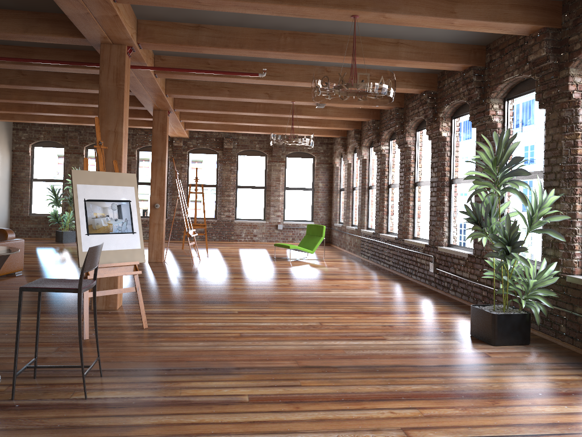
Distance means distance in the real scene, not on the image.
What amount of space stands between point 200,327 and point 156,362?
1136 mm

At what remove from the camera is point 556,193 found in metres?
5.07

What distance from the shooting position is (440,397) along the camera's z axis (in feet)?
11.4

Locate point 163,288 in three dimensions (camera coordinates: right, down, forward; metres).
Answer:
(-1.84, 1.35, 7.29)

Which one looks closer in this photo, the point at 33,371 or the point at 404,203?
the point at 33,371

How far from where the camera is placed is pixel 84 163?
16.5 feet

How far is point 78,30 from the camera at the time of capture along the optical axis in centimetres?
579

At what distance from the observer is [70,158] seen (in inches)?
574

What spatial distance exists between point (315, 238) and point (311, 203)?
4.22 m

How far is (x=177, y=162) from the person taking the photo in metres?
15.0

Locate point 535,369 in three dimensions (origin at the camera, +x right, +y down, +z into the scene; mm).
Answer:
(2013, 1433, 4143)

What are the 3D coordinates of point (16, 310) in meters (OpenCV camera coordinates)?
(-3.08, 1.30, 5.64)

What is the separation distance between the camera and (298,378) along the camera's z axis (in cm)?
377

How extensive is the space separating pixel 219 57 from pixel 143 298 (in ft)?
11.7

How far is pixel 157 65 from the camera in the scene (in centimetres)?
734

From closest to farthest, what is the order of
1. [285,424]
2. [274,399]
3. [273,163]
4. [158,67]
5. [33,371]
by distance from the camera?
[285,424] < [274,399] < [33,371] < [158,67] < [273,163]

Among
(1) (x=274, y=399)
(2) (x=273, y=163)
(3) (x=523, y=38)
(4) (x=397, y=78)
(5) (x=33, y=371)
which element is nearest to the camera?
(1) (x=274, y=399)

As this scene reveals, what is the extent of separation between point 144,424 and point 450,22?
14.3 feet

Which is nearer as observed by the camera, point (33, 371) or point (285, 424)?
point (285, 424)

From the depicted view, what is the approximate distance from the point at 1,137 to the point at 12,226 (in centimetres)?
254

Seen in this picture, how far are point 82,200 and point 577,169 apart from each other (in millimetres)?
4811

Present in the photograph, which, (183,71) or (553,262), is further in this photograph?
(183,71)

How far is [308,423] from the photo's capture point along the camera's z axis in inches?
119
